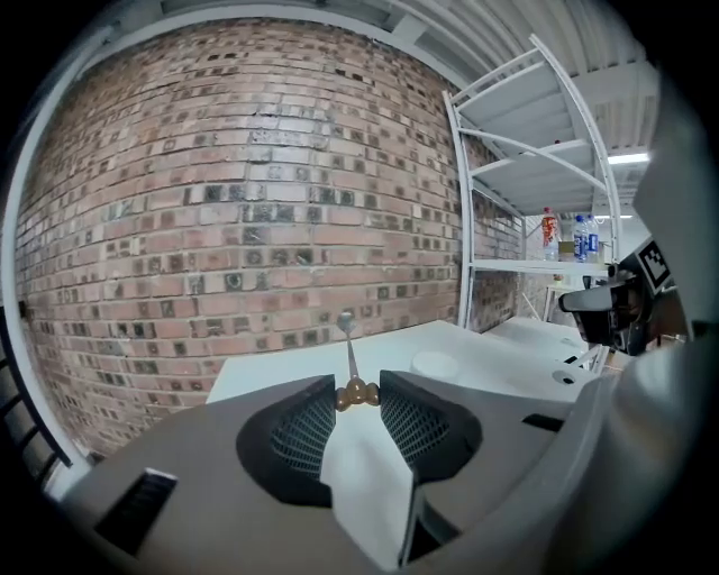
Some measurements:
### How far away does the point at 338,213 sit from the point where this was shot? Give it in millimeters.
Approx. 482 mm

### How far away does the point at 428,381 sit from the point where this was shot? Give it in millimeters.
Approx. 90 mm

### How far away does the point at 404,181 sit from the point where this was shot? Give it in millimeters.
Approx. 564 mm

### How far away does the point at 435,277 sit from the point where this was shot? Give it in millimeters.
Approx. 673 mm

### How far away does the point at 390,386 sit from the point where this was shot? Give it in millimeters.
Approx. 99 mm

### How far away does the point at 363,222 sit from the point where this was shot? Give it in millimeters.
Approx. 517 mm

